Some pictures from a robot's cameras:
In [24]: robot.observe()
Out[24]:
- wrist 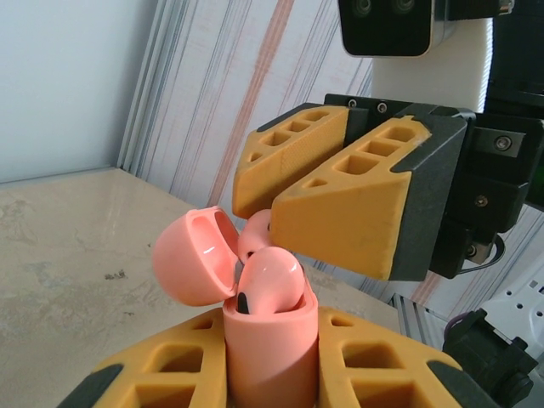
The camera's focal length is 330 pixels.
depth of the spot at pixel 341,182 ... 9 centimetres
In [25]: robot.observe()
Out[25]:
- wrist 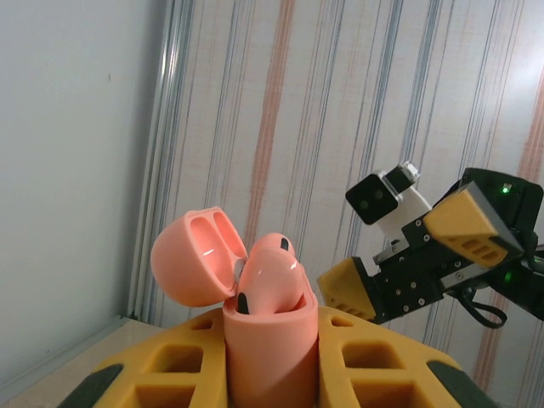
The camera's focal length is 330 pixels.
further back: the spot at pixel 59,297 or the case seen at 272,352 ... the spot at pixel 59,297
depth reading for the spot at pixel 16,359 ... 60 centimetres
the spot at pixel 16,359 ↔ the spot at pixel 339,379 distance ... 76 centimetres
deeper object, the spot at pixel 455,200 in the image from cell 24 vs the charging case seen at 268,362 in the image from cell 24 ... the spot at pixel 455,200 in the image from cell 24
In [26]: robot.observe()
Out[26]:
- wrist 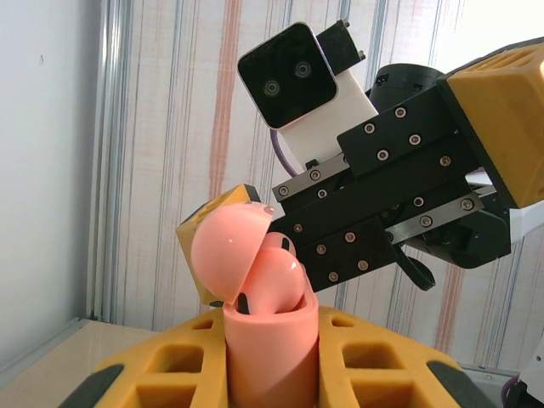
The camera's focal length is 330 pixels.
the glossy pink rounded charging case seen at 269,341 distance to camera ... 7 centimetres
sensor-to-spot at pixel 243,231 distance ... 8 centimetres
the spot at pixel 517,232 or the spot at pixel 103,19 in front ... the spot at pixel 517,232
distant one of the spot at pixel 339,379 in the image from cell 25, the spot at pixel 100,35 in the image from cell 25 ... the spot at pixel 100,35 in the image from cell 25
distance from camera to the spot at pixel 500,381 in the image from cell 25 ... 67 centimetres
